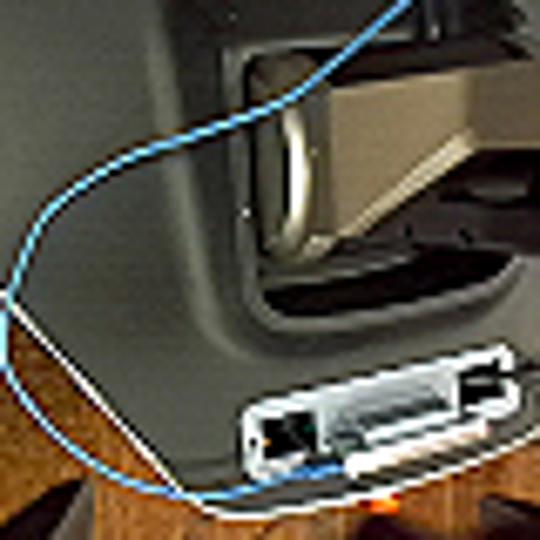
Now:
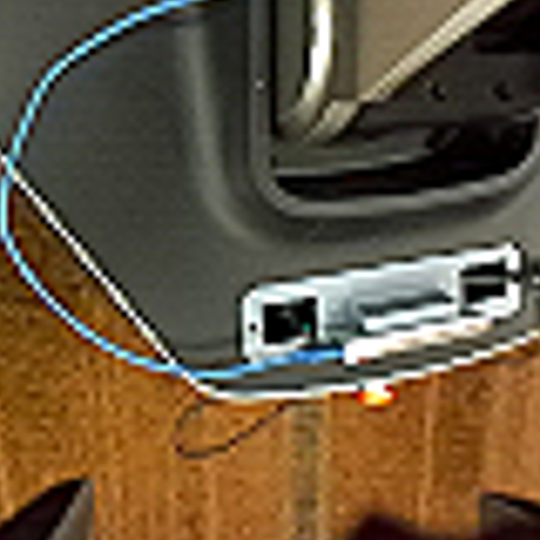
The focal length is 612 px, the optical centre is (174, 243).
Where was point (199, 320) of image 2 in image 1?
[198, 439]
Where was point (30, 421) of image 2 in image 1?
hidden
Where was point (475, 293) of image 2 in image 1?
[472, 395]
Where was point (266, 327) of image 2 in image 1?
[266, 441]
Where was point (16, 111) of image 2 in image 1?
[16, 242]
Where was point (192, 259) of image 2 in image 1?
[188, 380]
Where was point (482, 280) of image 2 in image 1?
[477, 381]
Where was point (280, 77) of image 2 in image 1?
[263, 207]
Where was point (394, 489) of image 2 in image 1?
out of view
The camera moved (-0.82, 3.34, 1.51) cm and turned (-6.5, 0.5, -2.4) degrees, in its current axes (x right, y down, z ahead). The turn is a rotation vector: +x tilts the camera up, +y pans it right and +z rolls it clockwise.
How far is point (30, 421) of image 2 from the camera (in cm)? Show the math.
Same point in image 1: hidden, so can't triangulate
Estimated depth ≈ 75.6 cm
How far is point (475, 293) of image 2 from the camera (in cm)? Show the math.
Same point in image 1: (472, 395)
Lens distortion: small
Corrected for the turn = (472, 395) rotated by (6.5, -0.5, 2.4) degrees = (454, 334)
Parallax in y = 334 − 293 = 41 px
Pixels from centre = 334 − 243 = 91 px
Depth = (focal length × move down − pixels from centre × move ahead) / parallax = (612 × 3.34 − 91 × 1.51) / 41 = (2044.08 − 137.41) / 41 = 1906.67 / 41 = 46.5 cm
